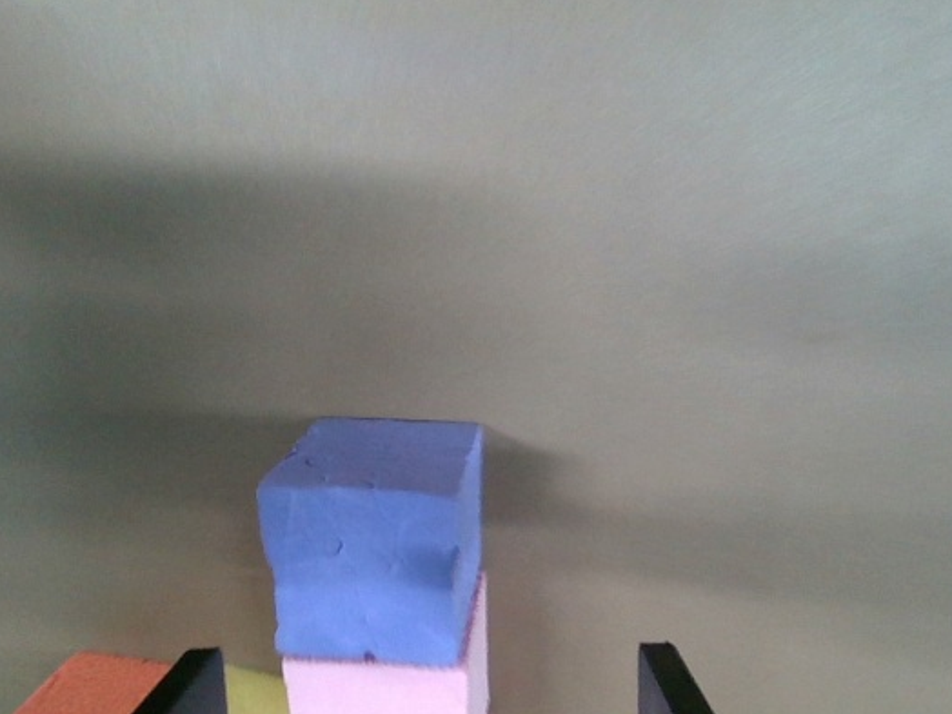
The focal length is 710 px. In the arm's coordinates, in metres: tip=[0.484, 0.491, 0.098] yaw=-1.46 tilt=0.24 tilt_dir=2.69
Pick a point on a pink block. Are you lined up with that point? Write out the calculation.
Pink block: at (387, 713)
Where the gripper would land: (462, 548)
Gap right in the image ≈ -0.025 m
Gap up in the image ≈ -0.059 m
Image right, in the arm's axes = (cos(yaw), sin(yaw)) = (cos(-1.46), sin(-1.46)) = (0.111, -0.994)
Image up, in the arm's axes = (-sin(yaw), cos(yaw)) = (0.994, 0.111)
Move = gap right × image right + gap up × image up = -0.025 × (0.111, -0.994) + (-0.059) × (0.994, 0.111) = (-0.061, 0.018) m
Goal = tip + move = (0.484, 0.491) + (-0.061, 0.018) = (0.423, 0.509) m
Length of the move = √((-0.061)² + 0.018²) = 0.064 m
Lined up (within 0.02 m)? 0.064 ≥ 0.02, so no
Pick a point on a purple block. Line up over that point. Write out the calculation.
Purple block: at (376, 533)
Where the gripper would land: (462, 548)
Gap right in the image ≈ -0.024 m
Gap up in the image ≈ 0.007 m
Image right, in the arm's axes = (cos(yaw), sin(yaw)) = (cos(-1.46), sin(-1.46)) = (0.111, -0.994)
Image up, in the arm's axes = (-sin(yaw), cos(yaw)) = (0.994, 0.111)
Move = gap right × image right + gap up × image up = -0.024 × (0.111, -0.994) + 0.007 × (0.994, 0.111) = (0.004, 0.025) m
Goal = tip + move = (0.484, 0.491) + (0.004, 0.025) = (0.488, 0.516) m
Length of the move = √(0.004² + 0.025²) = 0.025 m
Lined up before the move (within 0.02 m)? 0.025 ≥ 0.02, so no
